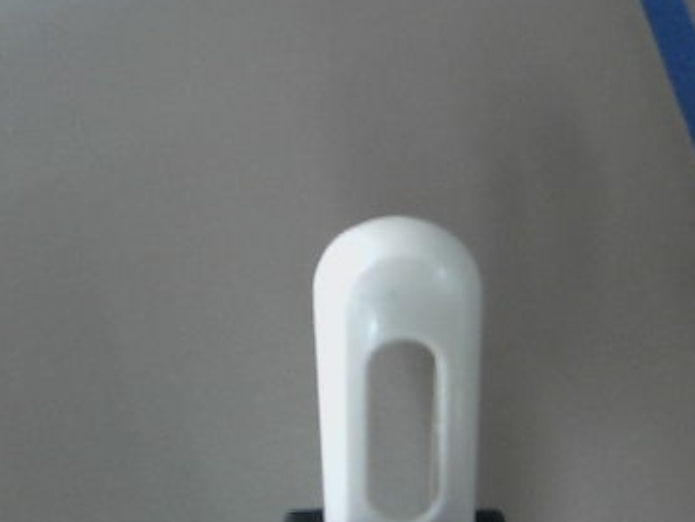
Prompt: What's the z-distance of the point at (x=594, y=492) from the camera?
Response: Its depth is about 21.4 centimetres.

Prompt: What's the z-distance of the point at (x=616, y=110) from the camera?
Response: Its depth is about 21.8 centimetres.

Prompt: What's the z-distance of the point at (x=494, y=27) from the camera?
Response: Its depth is about 22.4 centimetres.

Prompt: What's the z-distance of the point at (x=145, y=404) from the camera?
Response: Its depth is about 23.5 centimetres.

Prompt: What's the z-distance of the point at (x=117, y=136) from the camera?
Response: Its depth is about 24.0 centimetres.

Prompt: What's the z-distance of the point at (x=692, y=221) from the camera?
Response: Its depth is about 21.3 centimetres.

